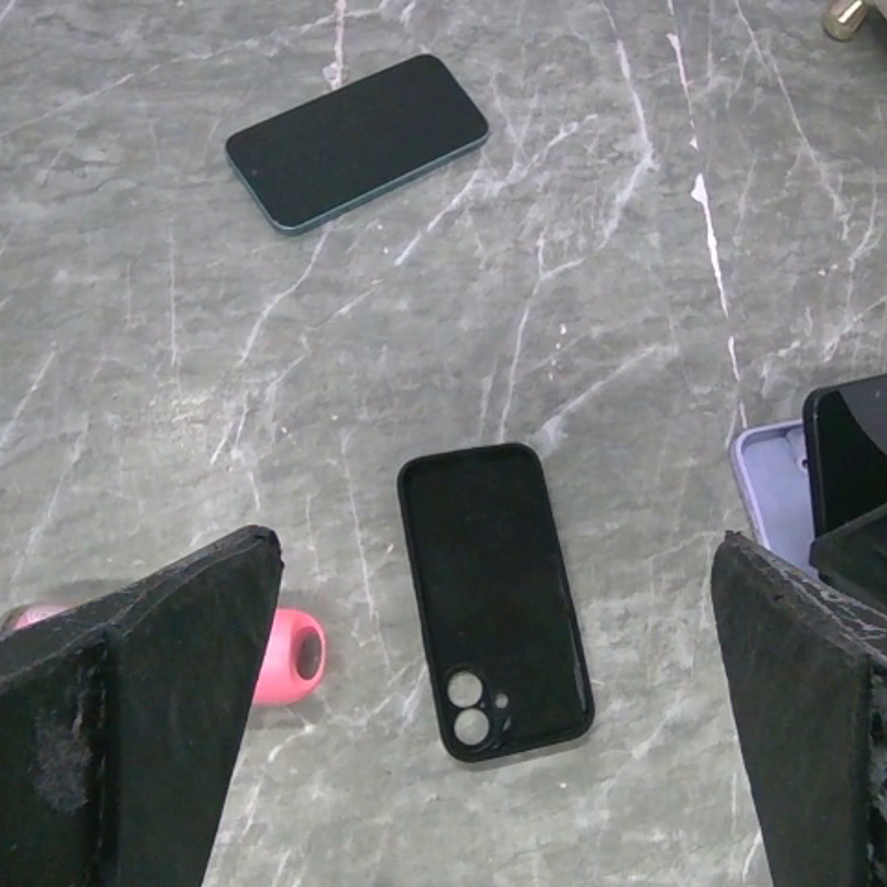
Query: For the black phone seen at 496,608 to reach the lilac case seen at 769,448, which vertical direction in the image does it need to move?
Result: Up.
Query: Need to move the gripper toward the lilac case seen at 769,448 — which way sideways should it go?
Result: Right.
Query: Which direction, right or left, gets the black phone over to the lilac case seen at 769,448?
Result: Right.
